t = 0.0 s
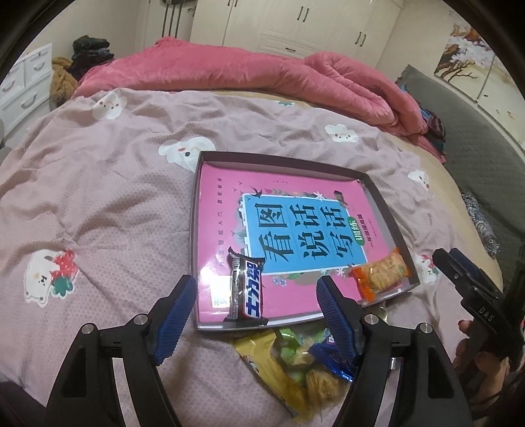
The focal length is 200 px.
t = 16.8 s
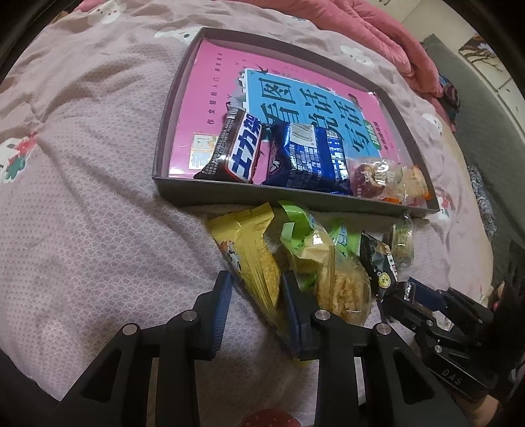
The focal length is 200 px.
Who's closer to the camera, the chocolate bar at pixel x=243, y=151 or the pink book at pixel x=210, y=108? the chocolate bar
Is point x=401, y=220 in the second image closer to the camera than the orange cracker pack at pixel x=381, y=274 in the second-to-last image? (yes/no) yes
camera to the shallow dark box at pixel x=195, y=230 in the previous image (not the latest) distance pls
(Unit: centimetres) 20.8 cm
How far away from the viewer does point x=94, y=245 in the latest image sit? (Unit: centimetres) 8.5 cm
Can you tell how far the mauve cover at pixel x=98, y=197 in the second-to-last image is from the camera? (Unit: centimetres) 19.4 cm
